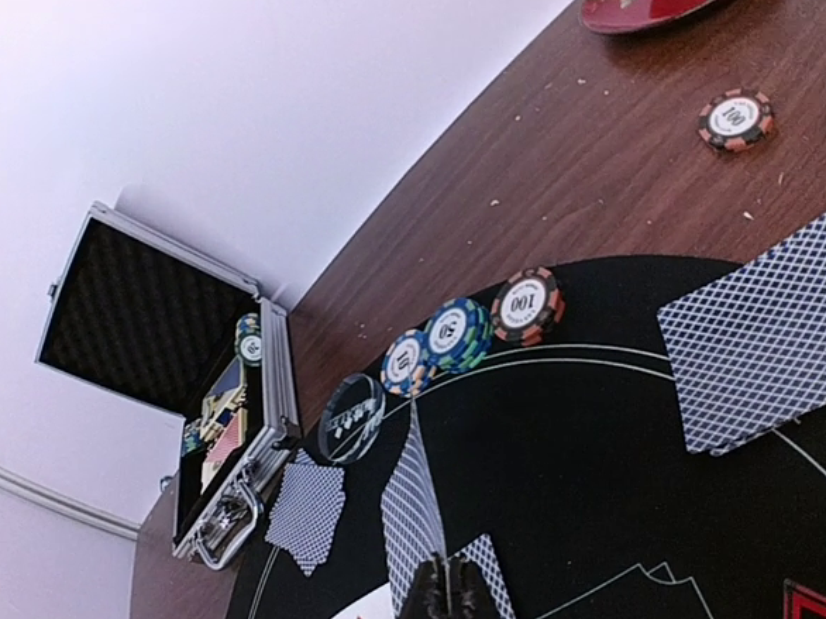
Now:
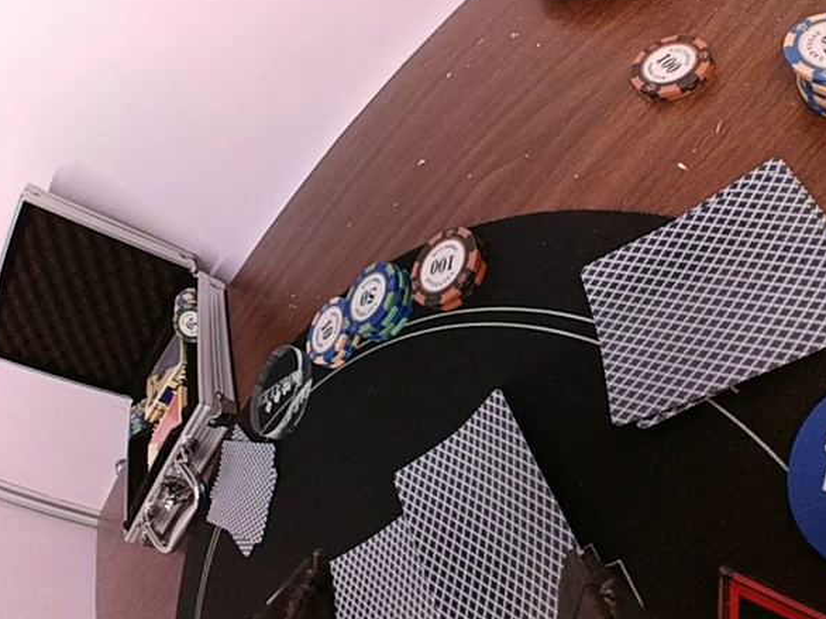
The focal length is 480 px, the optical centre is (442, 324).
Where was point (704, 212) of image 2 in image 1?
[769, 259]
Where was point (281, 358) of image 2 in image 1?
[352, 386]
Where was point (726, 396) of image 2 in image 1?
[790, 427]
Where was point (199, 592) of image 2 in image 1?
[251, 610]
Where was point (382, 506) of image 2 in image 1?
[456, 531]
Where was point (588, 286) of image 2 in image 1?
[664, 326]
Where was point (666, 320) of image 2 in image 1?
[735, 358]
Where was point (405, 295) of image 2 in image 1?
[484, 330]
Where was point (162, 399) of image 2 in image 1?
[219, 420]
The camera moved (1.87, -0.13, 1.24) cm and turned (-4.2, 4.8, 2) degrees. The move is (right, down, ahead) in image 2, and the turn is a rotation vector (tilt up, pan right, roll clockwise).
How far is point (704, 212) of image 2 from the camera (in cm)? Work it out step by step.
In image 1: (769, 259)
Lens distortion: too large to triangulate
Depth ≈ 14.2 cm
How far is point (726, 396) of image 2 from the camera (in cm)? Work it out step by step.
In image 1: (790, 427)
Lens distortion: too large to triangulate
Depth ≈ 12.1 cm
